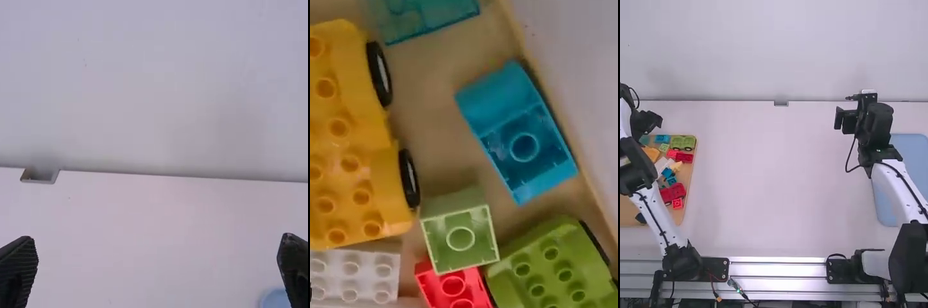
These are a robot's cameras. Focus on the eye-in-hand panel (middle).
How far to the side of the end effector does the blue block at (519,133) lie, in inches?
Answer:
Estimate: 0.9 in right.
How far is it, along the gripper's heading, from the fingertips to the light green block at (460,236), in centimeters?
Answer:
Looks like 6.3 cm.
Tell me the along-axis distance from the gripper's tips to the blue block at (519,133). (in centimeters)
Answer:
Something like 7.0 cm.
